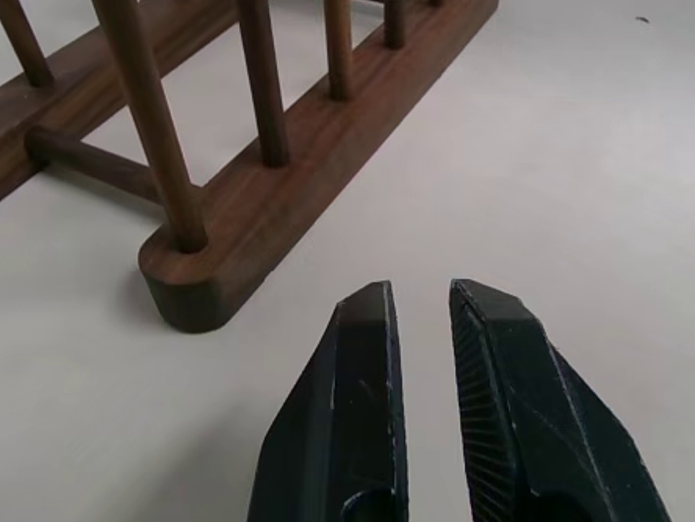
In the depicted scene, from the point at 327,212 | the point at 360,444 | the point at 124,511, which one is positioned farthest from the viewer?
the point at 327,212

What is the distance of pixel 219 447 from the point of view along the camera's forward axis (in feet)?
0.473

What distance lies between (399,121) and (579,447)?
0.178 m

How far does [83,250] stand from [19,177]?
0.044 meters

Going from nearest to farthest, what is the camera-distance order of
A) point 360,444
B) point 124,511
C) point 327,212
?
1. point 360,444
2. point 124,511
3. point 327,212

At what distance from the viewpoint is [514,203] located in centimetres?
20.1

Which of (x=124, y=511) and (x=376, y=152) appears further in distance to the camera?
(x=376, y=152)

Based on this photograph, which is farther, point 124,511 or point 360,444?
point 124,511

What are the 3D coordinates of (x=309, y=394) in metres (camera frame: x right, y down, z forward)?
(-0.004, 0.015, 0.072)

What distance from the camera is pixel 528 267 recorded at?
0.593 ft

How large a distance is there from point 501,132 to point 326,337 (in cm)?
16.8

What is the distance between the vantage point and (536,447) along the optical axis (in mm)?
63

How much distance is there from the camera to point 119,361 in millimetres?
163

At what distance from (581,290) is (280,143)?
95 mm

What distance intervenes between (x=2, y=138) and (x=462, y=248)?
15.3cm

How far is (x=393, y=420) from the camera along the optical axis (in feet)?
0.217

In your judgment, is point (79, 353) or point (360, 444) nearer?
point (360, 444)

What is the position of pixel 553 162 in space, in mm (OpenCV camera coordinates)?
(72, -35, 213)

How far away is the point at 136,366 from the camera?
0.162 meters

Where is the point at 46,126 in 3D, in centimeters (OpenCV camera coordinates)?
(-10.3, -4.6, 21.2)

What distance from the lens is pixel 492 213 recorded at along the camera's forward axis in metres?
0.199

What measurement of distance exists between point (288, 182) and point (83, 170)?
2.69 inches

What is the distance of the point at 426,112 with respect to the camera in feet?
0.781
